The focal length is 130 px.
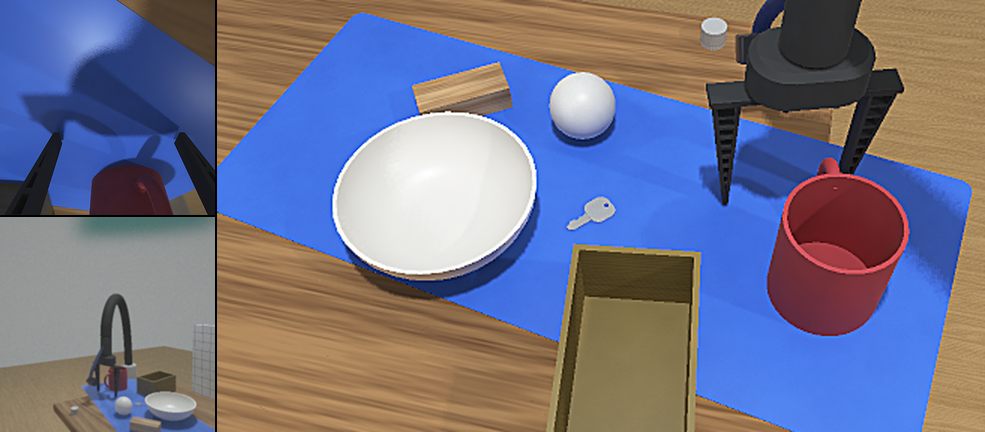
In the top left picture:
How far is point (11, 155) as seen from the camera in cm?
12.1

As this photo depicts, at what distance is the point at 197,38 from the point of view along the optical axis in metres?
0.064

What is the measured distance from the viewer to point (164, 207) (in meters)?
0.077

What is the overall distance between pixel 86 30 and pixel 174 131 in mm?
92

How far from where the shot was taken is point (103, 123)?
97mm

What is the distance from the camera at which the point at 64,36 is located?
6.2cm

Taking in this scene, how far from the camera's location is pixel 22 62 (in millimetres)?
69

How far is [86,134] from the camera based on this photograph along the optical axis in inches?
4.10

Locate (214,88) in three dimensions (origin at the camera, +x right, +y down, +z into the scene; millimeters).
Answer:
(64, -12, 80)

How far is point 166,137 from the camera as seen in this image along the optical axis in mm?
108

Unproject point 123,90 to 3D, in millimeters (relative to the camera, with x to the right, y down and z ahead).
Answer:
(10, -10, 80)

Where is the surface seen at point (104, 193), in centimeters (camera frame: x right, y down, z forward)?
(-0.3, 7.9, 12.2)

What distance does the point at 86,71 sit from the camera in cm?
7.2
